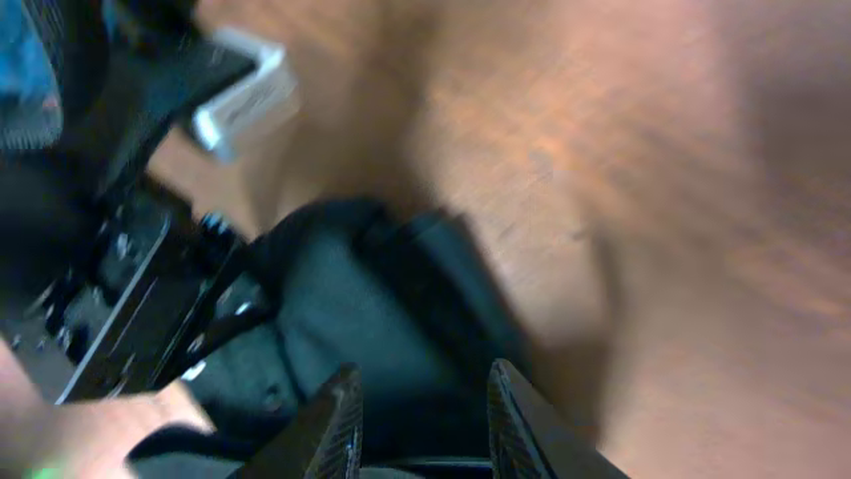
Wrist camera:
Prompt: Tool tip moves 5.5 cm along its heading. Still short of the black fabric seen at (382, 312) afterwards? Return a boolean.
Response: true

Prompt: Left or right of the claw is the black fabric seen at (382, 312)?
Response: left

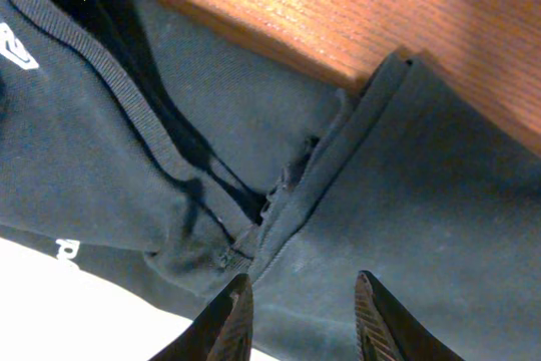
Prompt: Tool tip moves 10 cm along its heading. Still short of the fabric seen at (178, 156) afterwards? Return a boolean.
Response: false

Prompt: Left or right of the claw is the fabric seen at (178, 156)?
Response: left

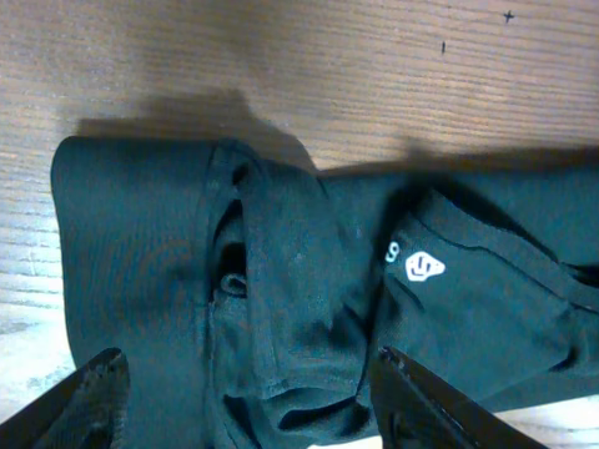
Prompt: Tool tip moves 10 cm along its heading. Still short of the fabric seen at (252, 268) afterwards? Return a boolean.
Response: false

